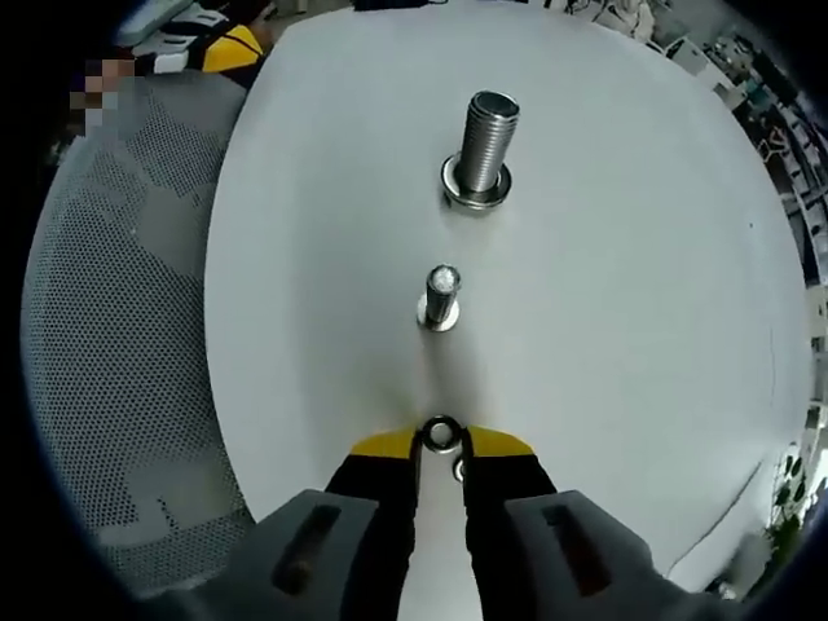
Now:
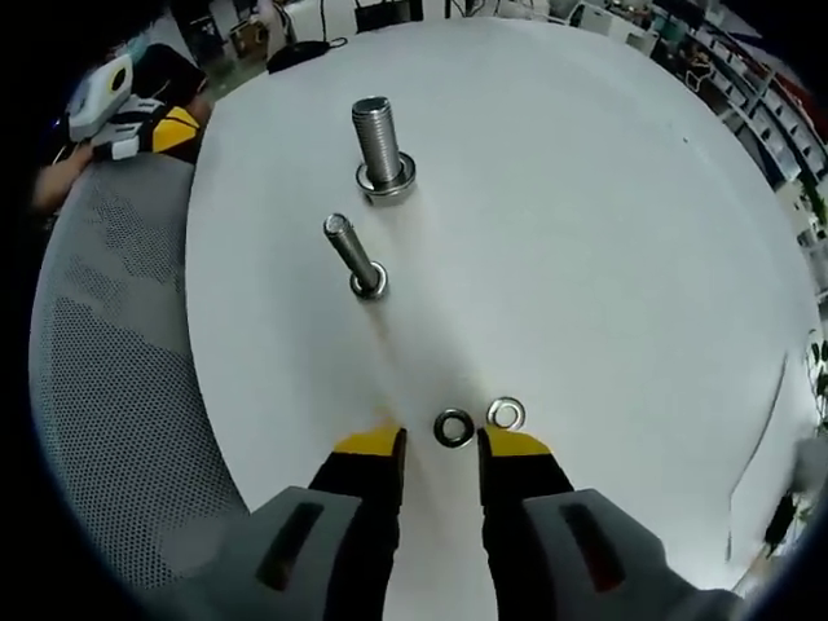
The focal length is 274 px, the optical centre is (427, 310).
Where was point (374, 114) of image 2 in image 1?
[497, 119]
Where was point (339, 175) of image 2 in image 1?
[416, 157]
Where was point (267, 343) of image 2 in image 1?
[293, 329]
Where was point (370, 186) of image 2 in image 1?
[455, 191]
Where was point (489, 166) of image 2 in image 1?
[577, 204]
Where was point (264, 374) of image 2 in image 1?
[284, 361]
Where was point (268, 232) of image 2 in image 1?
[319, 198]
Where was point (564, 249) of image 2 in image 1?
[620, 320]
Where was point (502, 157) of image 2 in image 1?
[591, 198]
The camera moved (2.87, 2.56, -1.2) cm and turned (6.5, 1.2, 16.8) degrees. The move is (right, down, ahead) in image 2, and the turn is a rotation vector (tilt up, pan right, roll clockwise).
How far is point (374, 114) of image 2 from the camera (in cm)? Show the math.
Same point in image 1: (497, 119)
Lens distortion: too large to triangulate
Depth by eye ≈ 10.1 cm
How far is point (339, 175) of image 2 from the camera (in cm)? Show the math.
Same point in image 1: (416, 157)
Lens distortion: too large to triangulate
Depth by eye ≈ 17.2 cm
